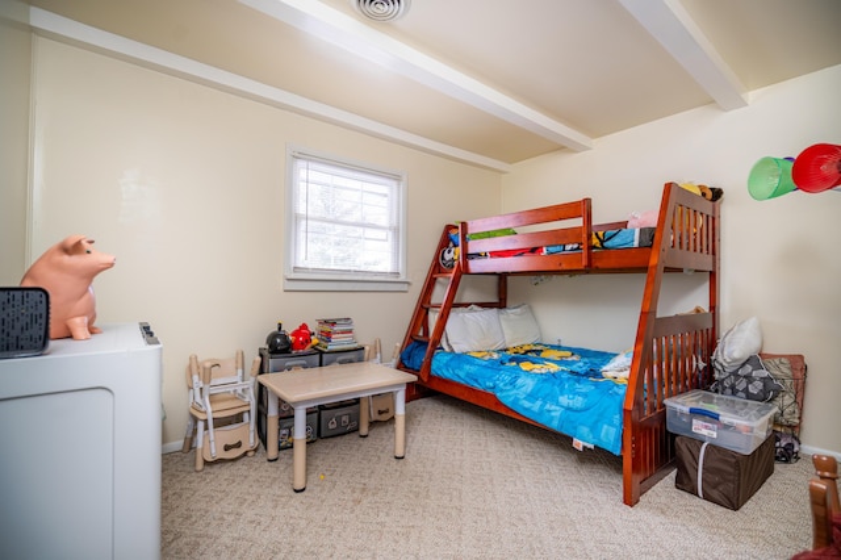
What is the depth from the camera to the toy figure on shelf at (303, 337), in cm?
283.8
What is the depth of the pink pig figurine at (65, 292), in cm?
115.7
